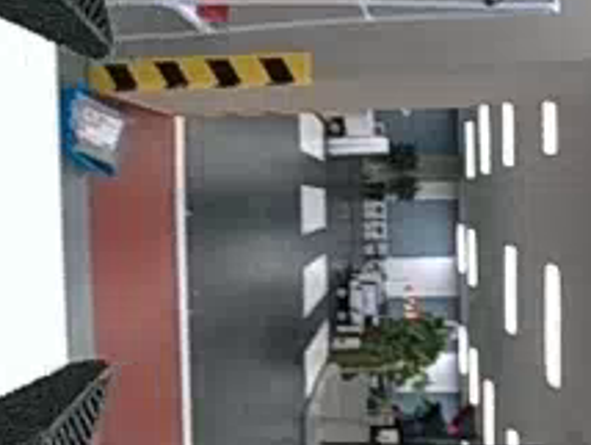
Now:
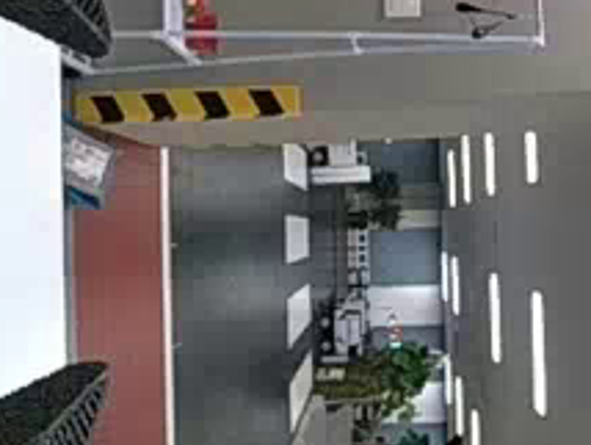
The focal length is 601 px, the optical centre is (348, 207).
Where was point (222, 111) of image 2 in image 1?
[233, 79]
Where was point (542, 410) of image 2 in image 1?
[556, 382]
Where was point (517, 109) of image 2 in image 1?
[533, 78]
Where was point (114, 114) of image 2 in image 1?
[127, 82]
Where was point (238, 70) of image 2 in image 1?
[250, 38]
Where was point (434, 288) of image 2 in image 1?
[451, 260]
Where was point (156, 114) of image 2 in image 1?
[168, 82]
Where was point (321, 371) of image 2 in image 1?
[337, 340]
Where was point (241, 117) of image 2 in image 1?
[252, 85]
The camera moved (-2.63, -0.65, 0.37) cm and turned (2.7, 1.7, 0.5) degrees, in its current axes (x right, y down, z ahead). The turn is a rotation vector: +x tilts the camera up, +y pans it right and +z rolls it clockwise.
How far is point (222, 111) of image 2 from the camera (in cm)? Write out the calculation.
In image 1: (233, 79)
Lens distortion: small
With the camera's turn undone = (233, 79) rotated by (-2.7, -1.7, -0.5) degrees = (215, 109)
Disparity in x = 215 - 222 = -7 px, too small to triangulate
Depth ≈ 210.1 cm
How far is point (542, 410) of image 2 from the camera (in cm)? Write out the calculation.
In image 1: (556, 382)
Lens distortion: small
With the camera's turn undone = (556, 382) rotated by (-2.7, -1.7, -0.5) degrees = (541, 410)
Disparity in x = 541 - 542 = -1 px, too small to triangulate
Depth ≈ 616.8 cm
